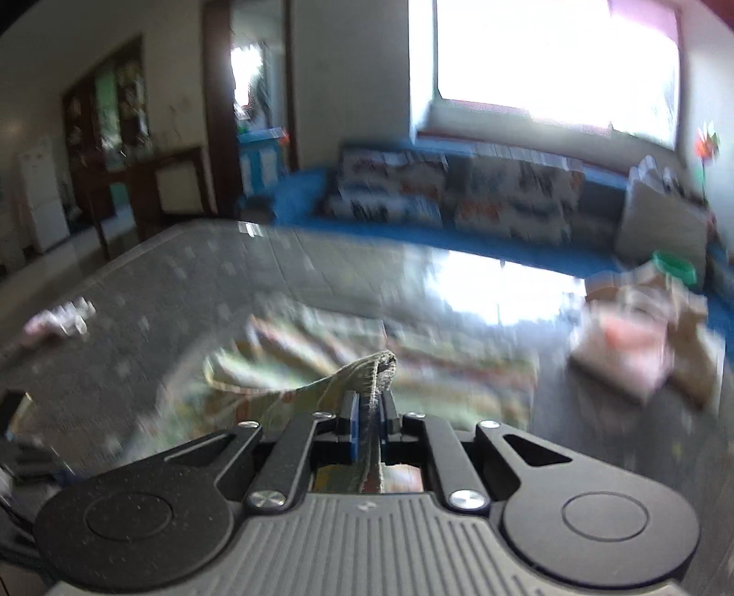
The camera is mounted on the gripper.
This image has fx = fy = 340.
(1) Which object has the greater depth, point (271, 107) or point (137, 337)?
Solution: point (271, 107)
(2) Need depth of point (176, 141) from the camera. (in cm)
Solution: 236
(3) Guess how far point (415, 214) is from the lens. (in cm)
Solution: 165
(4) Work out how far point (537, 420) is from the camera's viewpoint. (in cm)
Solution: 29
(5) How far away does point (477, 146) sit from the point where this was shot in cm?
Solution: 171
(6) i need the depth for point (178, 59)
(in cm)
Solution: 191
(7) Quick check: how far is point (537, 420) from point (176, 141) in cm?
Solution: 322
